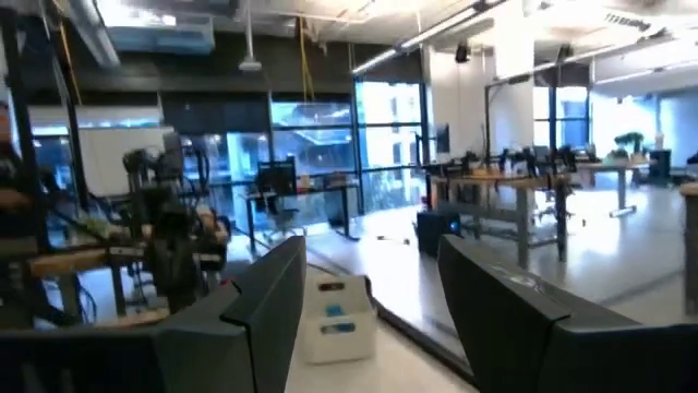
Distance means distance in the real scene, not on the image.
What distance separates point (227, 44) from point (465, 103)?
3002 millimetres

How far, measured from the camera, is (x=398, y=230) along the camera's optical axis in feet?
15.04

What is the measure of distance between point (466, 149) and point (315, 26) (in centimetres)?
238.5

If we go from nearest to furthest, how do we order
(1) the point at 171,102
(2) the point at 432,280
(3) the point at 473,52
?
(2) the point at 432,280 < (1) the point at 171,102 < (3) the point at 473,52

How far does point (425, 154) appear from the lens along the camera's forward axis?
4.65 meters

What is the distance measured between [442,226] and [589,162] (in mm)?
1920

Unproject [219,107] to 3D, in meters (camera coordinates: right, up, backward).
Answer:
(-1.509, 1.027, -4.222)

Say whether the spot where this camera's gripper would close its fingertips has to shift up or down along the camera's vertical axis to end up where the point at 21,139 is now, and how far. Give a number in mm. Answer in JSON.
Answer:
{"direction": "up", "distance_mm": 274}

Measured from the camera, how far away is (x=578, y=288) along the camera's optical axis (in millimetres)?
2671

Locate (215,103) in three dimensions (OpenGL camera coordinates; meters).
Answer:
(-1.555, 1.075, -4.206)

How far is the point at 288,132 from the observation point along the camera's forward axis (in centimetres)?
451.7

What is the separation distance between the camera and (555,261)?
3283mm

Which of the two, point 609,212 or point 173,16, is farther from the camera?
point 609,212

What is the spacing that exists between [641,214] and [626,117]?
128.8 centimetres

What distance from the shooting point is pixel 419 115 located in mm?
4924

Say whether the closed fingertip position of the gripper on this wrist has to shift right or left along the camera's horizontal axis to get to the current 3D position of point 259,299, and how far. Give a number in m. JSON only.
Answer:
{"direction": "left", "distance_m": 0.027}

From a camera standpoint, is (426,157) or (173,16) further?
(426,157)

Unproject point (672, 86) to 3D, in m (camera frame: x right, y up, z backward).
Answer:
(4.020, 1.320, -4.348)

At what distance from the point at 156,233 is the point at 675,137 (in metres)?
5.91

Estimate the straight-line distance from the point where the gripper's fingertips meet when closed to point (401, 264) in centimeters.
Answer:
352.3

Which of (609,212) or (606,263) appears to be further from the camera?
(609,212)

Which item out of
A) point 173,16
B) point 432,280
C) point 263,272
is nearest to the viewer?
point 263,272

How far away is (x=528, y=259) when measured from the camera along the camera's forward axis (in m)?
3.38

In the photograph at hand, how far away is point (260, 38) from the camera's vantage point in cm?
434.5

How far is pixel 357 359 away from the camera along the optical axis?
57.4cm

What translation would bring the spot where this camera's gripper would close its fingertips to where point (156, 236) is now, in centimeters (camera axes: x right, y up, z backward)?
(-32.3, -5.1, -47.2)

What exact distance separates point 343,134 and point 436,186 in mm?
1491
